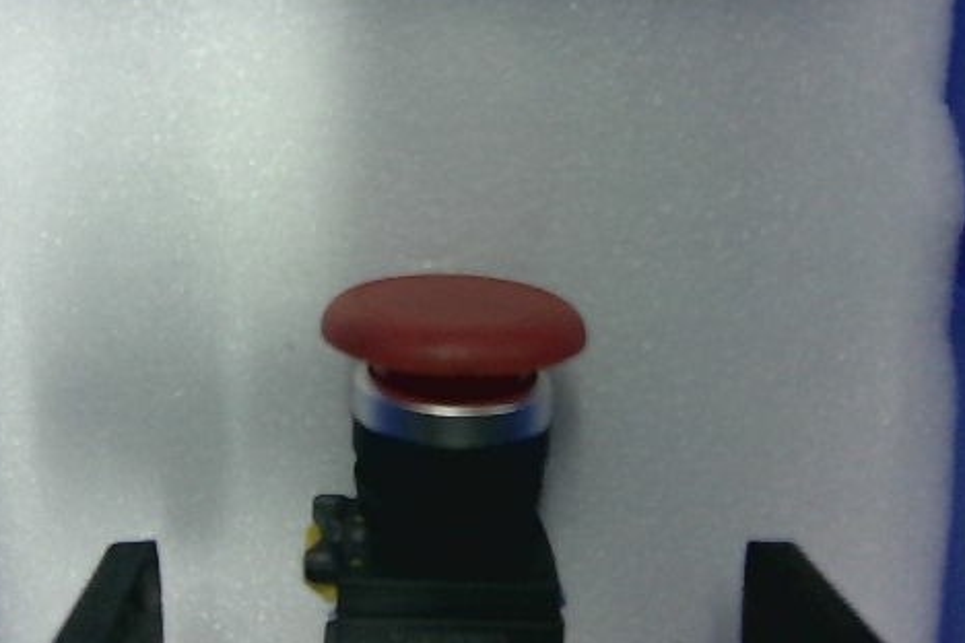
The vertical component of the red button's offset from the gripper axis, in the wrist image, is 45 mm up.
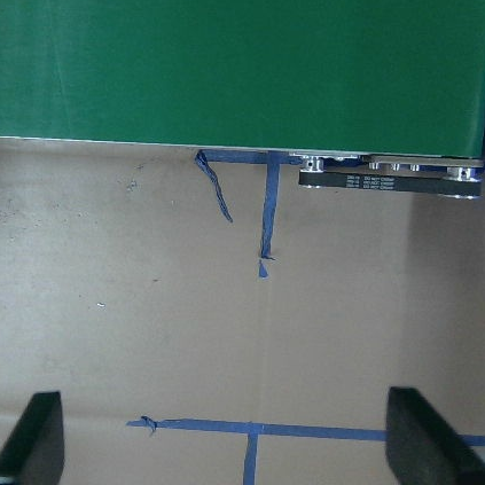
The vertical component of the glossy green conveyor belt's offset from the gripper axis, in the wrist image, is 148 mm up.
